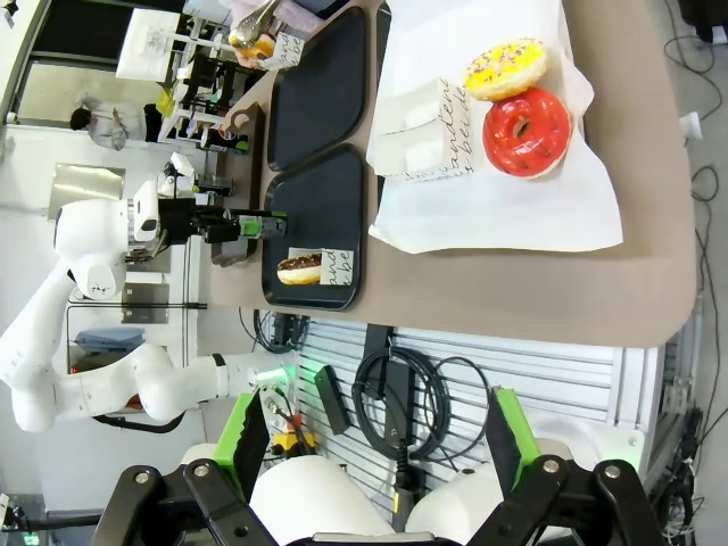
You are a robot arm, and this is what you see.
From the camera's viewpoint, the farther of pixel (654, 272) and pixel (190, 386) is pixel (190, 386).
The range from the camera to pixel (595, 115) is 0.333 m.
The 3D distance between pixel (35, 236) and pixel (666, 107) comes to 4.576 m.
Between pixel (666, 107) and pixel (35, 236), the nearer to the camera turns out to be pixel (666, 107).
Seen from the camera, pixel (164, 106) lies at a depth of 2.906 m.
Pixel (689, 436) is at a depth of 0.736 m.
